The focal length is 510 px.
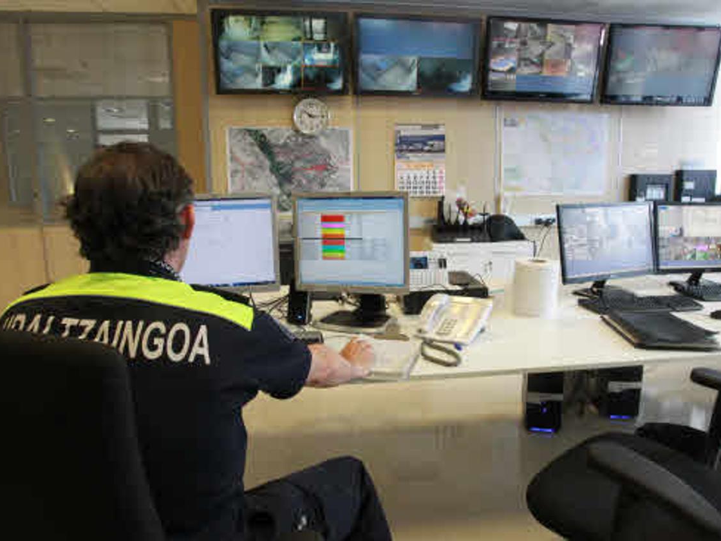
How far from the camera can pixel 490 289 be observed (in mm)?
2328

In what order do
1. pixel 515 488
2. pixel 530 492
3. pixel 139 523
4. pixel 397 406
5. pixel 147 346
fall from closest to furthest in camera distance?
pixel 139 523 < pixel 147 346 < pixel 530 492 < pixel 515 488 < pixel 397 406

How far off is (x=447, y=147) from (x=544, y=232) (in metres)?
1.18

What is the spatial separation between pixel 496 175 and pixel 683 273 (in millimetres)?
2239

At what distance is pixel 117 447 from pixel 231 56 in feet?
11.8

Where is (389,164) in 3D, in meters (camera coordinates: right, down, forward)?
(0.24, -0.87, 4.17)

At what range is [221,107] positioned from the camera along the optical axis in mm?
3922

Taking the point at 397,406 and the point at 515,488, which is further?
the point at 397,406

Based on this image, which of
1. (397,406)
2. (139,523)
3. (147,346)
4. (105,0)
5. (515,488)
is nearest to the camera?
(139,523)

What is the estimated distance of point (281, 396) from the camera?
1063 mm

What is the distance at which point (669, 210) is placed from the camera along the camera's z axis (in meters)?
2.21

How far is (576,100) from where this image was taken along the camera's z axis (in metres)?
4.12

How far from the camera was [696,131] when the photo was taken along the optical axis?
4519 millimetres

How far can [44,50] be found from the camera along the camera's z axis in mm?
4018

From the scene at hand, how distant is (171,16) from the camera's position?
403 centimetres

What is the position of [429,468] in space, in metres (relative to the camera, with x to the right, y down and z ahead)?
(0.30, 0.85, 2.18)

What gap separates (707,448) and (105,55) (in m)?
4.63

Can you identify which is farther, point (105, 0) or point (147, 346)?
point (105, 0)

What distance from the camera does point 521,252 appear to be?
3.84m

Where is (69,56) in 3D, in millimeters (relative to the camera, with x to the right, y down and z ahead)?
(-2343, -1717, 4061)

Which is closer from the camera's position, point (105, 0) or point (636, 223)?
point (636, 223)

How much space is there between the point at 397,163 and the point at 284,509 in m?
3.38

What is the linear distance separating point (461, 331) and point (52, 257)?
379 cm
